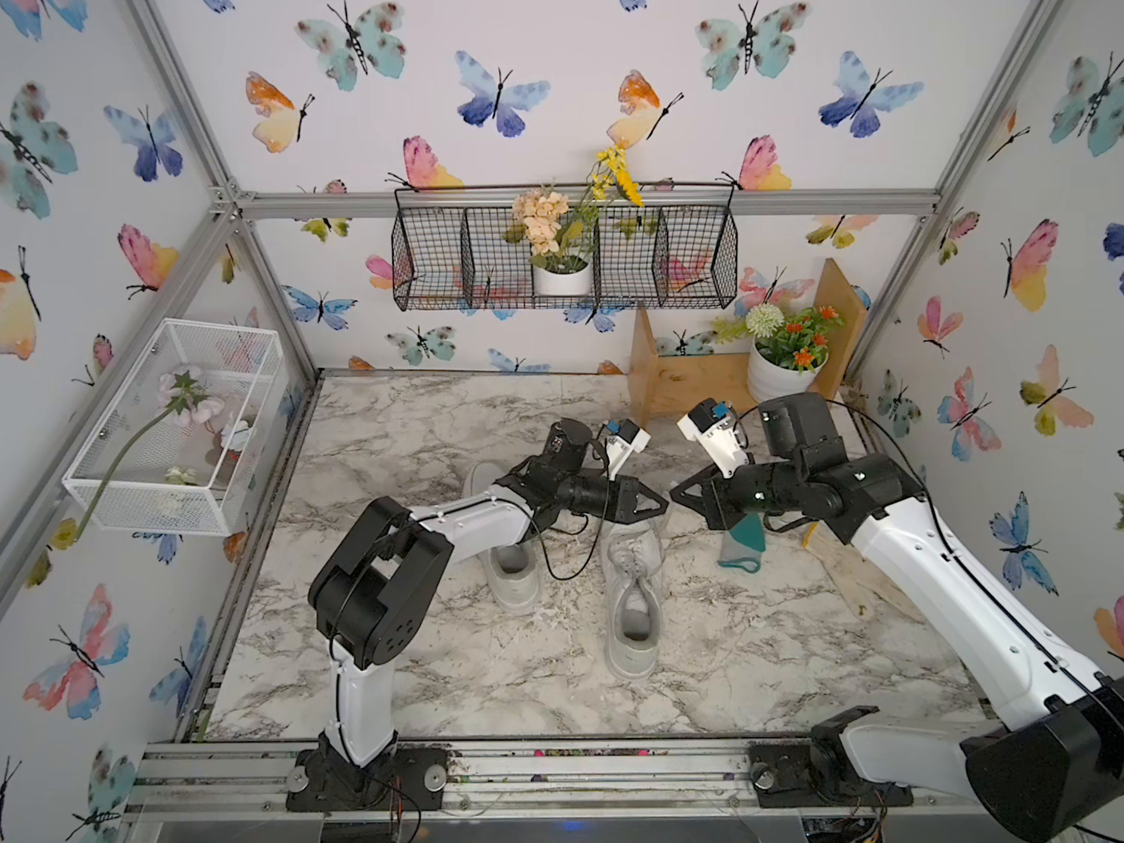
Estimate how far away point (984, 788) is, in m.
0.446
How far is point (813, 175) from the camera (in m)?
0.944
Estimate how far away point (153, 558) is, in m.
0.816
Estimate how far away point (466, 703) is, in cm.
81.6
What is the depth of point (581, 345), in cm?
116.7
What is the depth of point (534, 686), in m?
0.833
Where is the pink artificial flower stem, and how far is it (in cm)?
(189, 401), 75.7 cm
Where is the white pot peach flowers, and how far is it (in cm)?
(556, 229), 84.0 cm
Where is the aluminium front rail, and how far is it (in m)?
(155, 791), 0.751 m
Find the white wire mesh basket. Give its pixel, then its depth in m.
(191, 438), 0.753 m
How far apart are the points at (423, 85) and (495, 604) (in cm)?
79.4
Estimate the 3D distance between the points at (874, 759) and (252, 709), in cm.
80.2
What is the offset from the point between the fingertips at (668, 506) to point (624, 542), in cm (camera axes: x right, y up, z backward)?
-5.7, -6.5, -6.2
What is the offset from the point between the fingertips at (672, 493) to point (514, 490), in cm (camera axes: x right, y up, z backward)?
-20.7, 1.0, 4.8
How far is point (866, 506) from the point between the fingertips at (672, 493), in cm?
27.5
